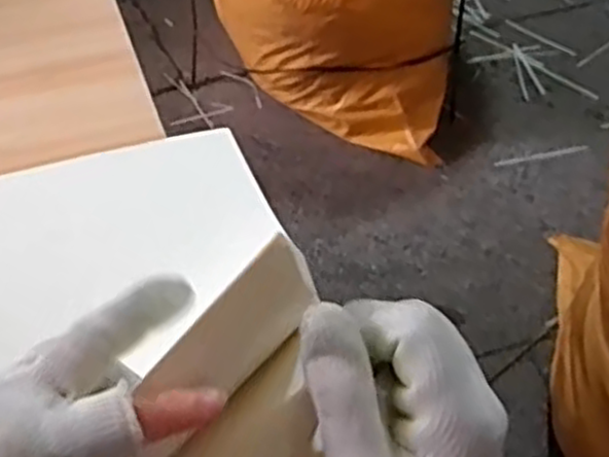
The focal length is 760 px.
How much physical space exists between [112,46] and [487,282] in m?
1.063

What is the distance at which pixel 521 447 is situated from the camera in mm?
1476

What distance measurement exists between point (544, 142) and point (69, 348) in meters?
1.928

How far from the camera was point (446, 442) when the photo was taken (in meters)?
0.298

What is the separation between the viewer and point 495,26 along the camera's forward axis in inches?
94.12

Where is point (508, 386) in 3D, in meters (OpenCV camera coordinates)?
(0.366, 0.285, 1.567)

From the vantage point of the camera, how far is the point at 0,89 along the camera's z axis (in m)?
0.847

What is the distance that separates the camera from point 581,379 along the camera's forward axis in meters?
1.311

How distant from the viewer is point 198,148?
496mm

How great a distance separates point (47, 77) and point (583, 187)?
1.464 m

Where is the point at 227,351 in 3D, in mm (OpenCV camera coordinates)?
(-33, 49, 320)

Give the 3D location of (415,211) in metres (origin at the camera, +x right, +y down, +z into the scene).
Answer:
(0.239, -0.046, 1.812)

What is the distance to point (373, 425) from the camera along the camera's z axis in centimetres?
30.2

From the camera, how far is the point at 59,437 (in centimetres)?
27.7

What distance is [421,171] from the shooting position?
6.140 feet

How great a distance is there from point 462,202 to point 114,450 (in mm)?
1684

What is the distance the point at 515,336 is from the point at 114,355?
4.631 ft

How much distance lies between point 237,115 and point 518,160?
28.11 inches
